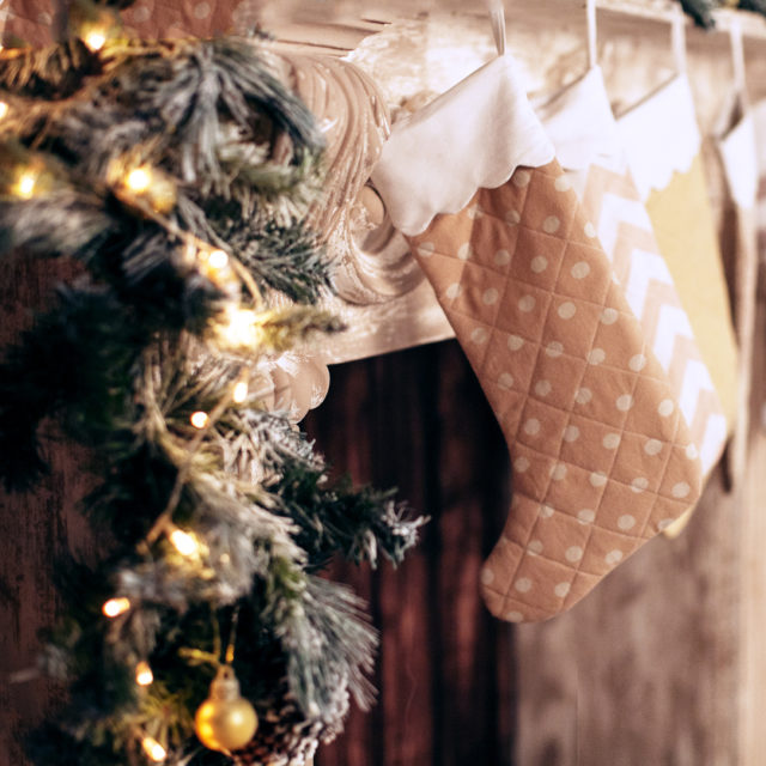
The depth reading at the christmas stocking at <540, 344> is four feet.
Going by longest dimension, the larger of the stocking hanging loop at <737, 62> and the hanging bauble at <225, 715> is the stocking hanging loop.
